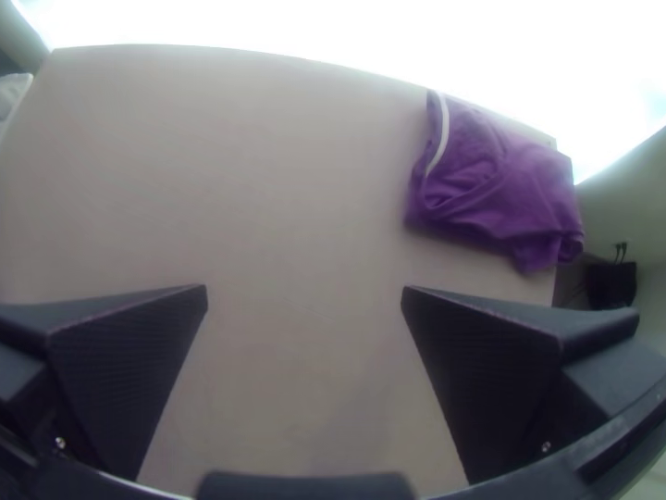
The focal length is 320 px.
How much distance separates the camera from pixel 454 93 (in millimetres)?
459

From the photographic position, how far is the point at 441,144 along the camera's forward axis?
1.239 ft

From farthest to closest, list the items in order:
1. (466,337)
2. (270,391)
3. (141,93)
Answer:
(141,93), (270,391), (466,337)

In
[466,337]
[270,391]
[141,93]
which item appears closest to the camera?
[466,337]

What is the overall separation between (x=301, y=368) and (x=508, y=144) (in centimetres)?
41.0

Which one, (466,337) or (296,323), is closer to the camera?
(466,337)

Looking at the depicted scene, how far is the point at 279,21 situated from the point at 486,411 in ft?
2.059

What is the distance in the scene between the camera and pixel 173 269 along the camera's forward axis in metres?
0.394

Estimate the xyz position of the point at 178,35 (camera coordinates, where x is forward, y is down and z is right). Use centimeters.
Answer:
(46.5, -41.6, -30.1)

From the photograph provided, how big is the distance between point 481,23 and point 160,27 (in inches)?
25.23

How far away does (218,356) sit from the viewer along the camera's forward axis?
1.239 ft

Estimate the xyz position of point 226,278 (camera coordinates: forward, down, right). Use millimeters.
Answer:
(394, 38, -137)

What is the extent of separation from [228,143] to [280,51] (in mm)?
195

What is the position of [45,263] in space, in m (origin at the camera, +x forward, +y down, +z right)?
(0.384, 0.043, -0.494)

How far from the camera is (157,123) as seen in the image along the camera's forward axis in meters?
0.429

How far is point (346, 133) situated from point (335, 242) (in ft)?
0.516

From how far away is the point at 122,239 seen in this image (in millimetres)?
397

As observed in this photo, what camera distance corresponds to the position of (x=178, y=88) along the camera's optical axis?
44.1 cm

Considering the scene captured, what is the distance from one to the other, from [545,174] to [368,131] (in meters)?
0.274

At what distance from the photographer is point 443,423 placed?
36.9cm

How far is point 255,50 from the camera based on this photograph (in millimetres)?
456

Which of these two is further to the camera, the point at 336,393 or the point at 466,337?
the point at 336,393

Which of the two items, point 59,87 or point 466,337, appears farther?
point 59,87
